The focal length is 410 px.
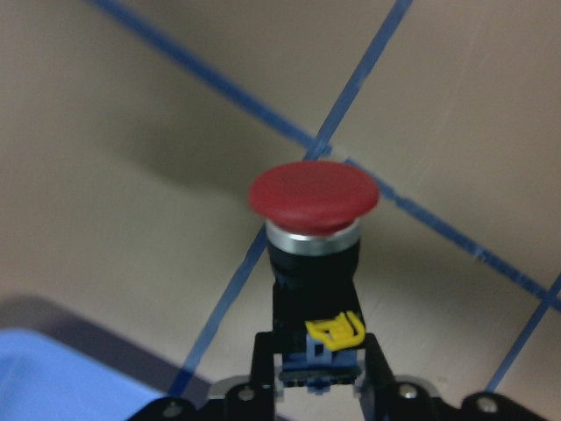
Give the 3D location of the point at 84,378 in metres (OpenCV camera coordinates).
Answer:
(-0.151, 0.127, 0.304)

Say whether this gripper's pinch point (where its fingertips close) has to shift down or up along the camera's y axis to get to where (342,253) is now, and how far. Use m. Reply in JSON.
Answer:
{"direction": "up", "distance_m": 0.045}

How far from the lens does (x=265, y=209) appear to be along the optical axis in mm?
125

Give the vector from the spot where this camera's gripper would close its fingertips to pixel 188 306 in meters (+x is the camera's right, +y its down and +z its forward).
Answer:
(-0.086, 0.016, 0.152)

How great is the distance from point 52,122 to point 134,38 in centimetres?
8.2

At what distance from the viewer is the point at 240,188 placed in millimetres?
307

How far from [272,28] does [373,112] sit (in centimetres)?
9.9

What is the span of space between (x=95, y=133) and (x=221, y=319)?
0.546ft

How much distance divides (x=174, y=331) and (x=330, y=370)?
20.5 cm

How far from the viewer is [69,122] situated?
28.4 centimetres

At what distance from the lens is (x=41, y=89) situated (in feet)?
0.913

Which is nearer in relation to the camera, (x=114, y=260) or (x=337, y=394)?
(x=114, y=260)

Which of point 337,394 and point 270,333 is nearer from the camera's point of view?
point 270,333

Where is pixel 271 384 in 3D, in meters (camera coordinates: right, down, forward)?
(-0.004, 0.053, 0.122)

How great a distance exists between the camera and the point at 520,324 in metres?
0.359

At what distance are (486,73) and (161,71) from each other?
9.98 inches

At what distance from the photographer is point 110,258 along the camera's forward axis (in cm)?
29.9

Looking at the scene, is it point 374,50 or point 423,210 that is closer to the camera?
point 374,50

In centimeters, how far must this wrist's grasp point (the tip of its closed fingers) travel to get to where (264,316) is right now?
16.7

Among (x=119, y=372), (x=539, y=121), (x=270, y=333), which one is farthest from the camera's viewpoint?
(x=539, y=121)

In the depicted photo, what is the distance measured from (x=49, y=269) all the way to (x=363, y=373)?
0.251 m

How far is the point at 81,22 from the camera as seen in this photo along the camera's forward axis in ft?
0.908

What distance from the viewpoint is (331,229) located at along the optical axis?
0.121 metres

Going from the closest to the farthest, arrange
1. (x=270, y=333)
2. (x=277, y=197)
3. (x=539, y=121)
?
(x=277, y=197)
(x=270, y=333)
(x=539, y=121)

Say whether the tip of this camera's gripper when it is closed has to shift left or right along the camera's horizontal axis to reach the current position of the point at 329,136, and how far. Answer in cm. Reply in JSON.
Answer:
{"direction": "right", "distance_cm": 2.3}

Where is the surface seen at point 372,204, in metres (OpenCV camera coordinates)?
(0.027, -0.002, 0.124)

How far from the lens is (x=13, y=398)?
0.299 m
